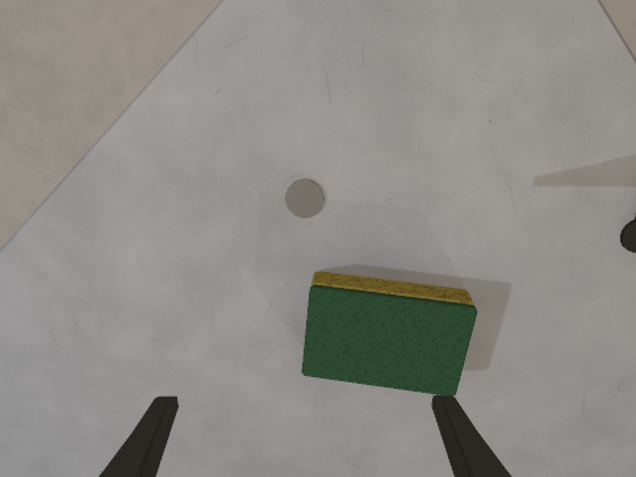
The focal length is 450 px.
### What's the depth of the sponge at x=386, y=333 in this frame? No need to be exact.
0.27 meters.

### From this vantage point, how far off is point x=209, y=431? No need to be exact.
Somewhere near 0.35 meters.

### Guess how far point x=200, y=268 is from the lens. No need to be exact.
I'd say 0.30 meters.

